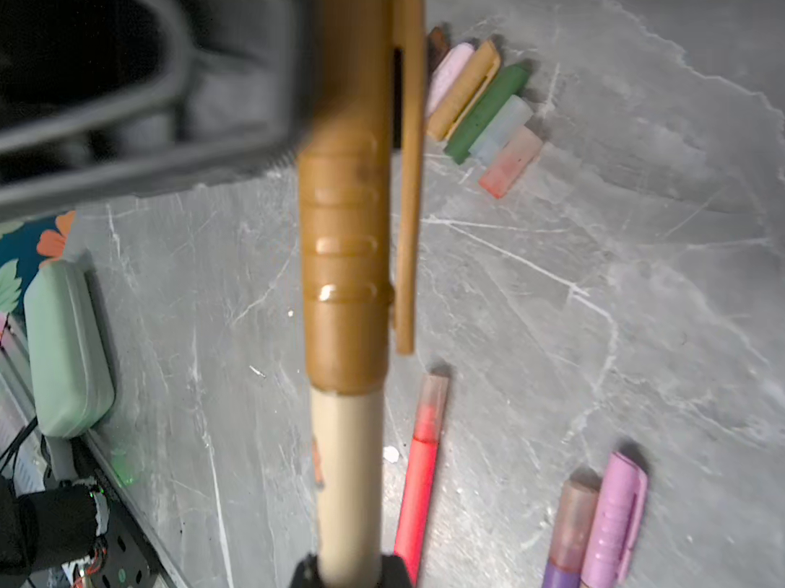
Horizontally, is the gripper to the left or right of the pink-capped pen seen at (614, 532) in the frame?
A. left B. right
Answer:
A
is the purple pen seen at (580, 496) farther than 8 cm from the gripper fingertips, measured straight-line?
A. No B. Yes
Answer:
B
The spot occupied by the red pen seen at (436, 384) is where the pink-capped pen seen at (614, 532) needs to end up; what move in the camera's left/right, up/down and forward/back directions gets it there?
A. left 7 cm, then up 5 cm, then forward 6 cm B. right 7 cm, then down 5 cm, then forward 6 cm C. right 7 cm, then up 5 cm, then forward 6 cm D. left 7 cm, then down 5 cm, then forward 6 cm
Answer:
A
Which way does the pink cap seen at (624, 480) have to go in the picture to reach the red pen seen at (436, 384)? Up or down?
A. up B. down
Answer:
A
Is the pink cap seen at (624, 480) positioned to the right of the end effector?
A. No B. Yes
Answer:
B
